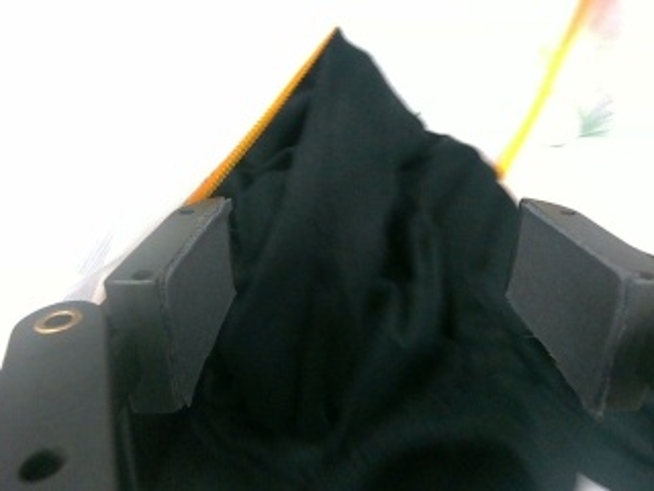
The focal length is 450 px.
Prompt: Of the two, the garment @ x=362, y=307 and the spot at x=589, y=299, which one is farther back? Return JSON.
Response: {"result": "garment @ x=362, y=307"}

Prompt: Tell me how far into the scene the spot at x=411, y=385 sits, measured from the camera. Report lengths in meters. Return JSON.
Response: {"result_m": 0.141}

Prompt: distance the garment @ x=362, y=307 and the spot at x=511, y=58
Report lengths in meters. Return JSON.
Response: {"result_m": 0.172}

